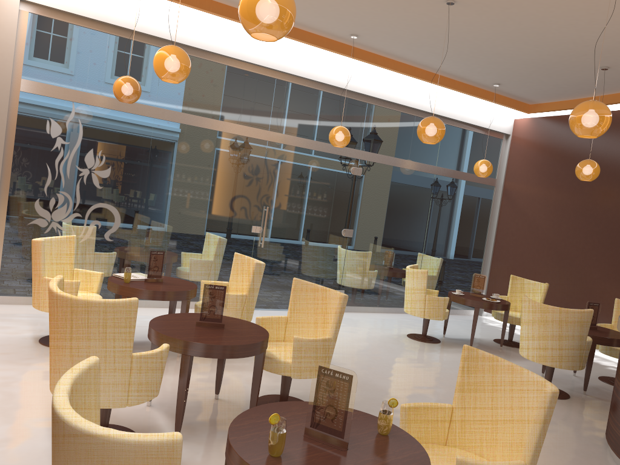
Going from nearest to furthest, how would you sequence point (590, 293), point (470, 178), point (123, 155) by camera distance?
point (123, 155)
point (590, 293)
point (470, 178)

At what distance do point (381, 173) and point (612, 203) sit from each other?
3.59 meters

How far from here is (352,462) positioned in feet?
7.07

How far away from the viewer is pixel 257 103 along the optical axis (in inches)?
301

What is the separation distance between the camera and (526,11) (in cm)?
566

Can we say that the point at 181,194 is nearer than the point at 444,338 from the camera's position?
Yes

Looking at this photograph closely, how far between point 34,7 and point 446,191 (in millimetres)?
6842

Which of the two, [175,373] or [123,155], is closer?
[175,373]

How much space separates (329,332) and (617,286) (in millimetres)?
5762

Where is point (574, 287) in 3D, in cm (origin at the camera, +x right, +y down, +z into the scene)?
(432, 89, 875)

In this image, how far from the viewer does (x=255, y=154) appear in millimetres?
7721

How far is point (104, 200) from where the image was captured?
678 cm

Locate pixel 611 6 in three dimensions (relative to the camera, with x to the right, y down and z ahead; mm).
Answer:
(2950, -2209, 5259)

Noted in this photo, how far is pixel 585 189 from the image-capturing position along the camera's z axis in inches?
344

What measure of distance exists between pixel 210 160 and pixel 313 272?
2385 millimetres

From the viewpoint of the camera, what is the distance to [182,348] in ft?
11.6

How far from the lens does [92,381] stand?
6.34 feet

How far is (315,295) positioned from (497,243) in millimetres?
6554

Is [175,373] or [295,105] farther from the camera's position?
[295,105]

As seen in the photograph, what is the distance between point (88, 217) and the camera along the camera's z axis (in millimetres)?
6702

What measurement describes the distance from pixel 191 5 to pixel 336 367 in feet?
18.3

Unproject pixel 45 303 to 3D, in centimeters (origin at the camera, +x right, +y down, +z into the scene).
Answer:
(-244, 65, 495)

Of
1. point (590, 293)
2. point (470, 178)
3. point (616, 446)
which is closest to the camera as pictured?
point (616, 446)
